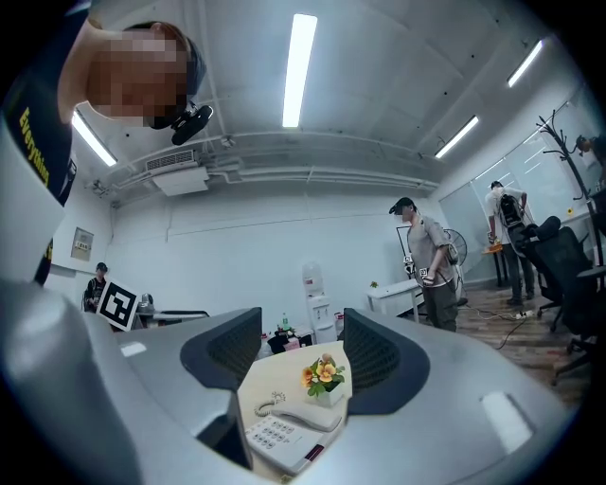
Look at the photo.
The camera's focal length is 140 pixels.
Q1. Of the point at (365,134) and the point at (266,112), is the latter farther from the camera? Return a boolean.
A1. False

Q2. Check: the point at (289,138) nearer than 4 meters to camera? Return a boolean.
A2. True

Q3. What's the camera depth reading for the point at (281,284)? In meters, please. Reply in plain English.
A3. Measured from the camera, the point at (281,284) is 2.12 meters away.

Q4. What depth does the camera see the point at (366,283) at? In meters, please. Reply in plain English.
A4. The point at (366,283) appears at a camera distance of 2.35 meters.

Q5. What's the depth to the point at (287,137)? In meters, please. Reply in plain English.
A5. The point at (287,137) sits 2.33 meters from the camera.

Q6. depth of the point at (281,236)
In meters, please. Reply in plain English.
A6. The photo places the point at (281,236) at a depth of 2.34 meters.

